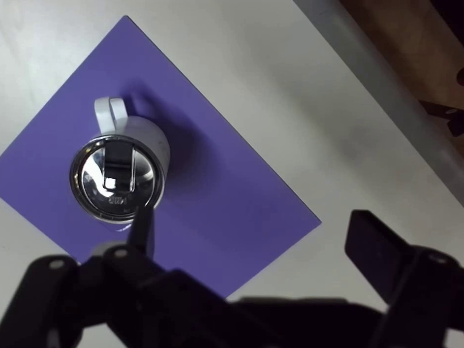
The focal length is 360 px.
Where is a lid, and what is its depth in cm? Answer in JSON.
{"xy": [116, 176], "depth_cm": 32.8}
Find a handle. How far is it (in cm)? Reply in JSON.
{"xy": [109, 106], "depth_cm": 32.5}
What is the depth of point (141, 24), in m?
0.374
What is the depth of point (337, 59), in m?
0.382
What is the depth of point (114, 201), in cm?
33.5
